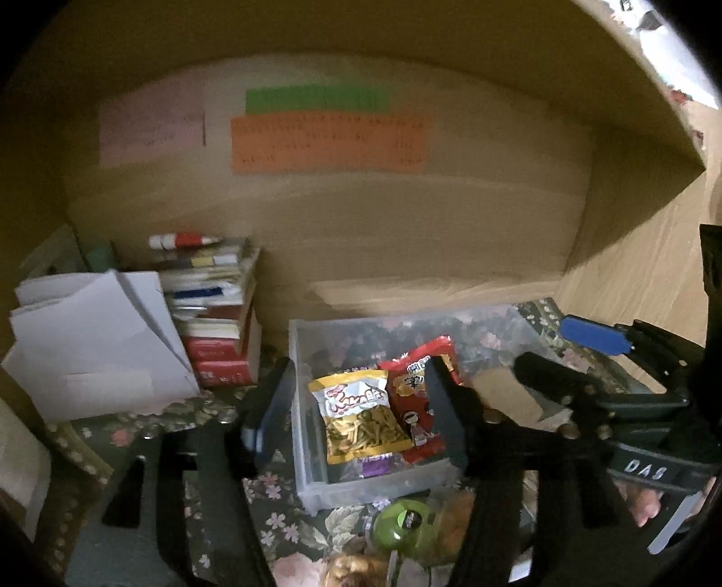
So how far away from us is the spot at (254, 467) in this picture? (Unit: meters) Its depth is about 0.070 meters.
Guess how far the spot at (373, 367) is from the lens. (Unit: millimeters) About 295 millimeters.
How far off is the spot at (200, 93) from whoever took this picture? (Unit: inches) 7.3 inches.
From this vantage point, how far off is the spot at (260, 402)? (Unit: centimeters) The camera is 9.0 centimeters from the spot at (260, 402).
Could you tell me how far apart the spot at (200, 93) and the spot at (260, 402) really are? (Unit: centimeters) ~28.1 centimeters
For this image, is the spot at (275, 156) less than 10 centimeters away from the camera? No.
